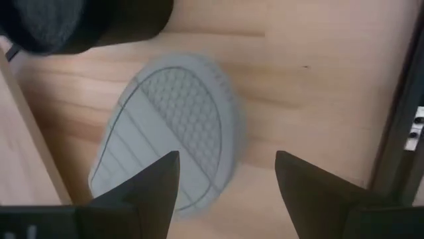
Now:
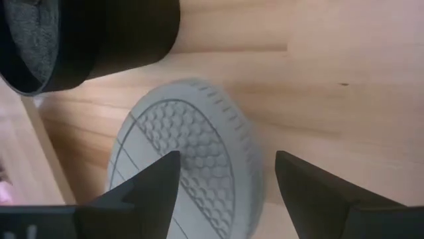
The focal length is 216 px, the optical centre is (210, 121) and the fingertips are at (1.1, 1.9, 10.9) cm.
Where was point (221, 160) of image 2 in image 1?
[212, 116]
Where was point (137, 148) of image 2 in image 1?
[139, 108]
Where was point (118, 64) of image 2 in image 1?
[120, 37]
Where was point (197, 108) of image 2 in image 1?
[195, 74]
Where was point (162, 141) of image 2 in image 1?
[163, 102]
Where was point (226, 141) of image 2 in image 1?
[216, 100]
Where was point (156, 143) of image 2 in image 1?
[157, 104]
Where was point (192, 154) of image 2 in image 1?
[188, 112]
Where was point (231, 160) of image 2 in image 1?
[220, 117]
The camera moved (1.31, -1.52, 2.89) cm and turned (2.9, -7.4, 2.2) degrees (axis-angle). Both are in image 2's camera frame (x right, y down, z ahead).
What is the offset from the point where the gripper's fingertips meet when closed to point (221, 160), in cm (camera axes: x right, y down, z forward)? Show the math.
Same point in image 1: (212, 116)
Lens distortion: small
Without the rotation = (212, 116) rotated by (-2.9, 7.4, -2.2) degrees = (240, 126)
Shift in y = 126 - 160 = -34 px
Pixels from centre = 126 - 121 = 5 px
Depth = (focal length * move down - pixels from centre * move ahead) / shift = (216 * (-1.52) - 5 * 2.89) / (-34) = (-328.32 - 14.45) / (-34) = -342.77 / (-34) = 10.1 cm
Right of the camera = (x - centre x) * depth / focal length = (221 - 210) * 10.1 / 216 = 0.5 cm
Down from the camera = (y - centre y) * depth / focal length = (160 - 121) * 10.1 / 216 = 1.8 cm
From the fingertips = (right, down, depth) - fingertips = (0.5, 1.8, 10.1) - (1.1, 1.9, 10.9) = (-0.6, -0.1, -0.8) cm
If I closed now, would that point be between the fingertips? yes
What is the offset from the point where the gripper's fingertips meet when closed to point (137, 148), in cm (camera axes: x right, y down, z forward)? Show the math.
Same point in image 1: (139, 108)
Lens distortion: small
Without the rotation = (139, 108) rotated by (-2.9, 7.4, -2.2) degrees = (169, 121)
Shift in x = 169 - 137 = 32 px
Pixels from centre = 169 - 210 = -41 px
Depth = (focal length * move right - pixels from centre * move ahead) / shift = (216 * 1.31 - (-41) * 2.89) / 32 = (282.96 - (-118.49)) / 32 = 401.45 / 32 = 12.5 cm
Right of the camera = (x - centre x) * depth / focal length = (137 - 210) * 12.5 / 216 = -4.2 cm
Down from the camera = (y - centre y) * depth / focal length = (148 - 121) * 12.5 / 216 = 1.6 cm
From the fingertips = (right, down, depth) - fingertips = (-4.2, 1.6, 12.5) - (1.1, 1.9, 10.9) = (-5.3, -0.3, 1.6) cm
If I closed now, would that point be between the fingertips? no
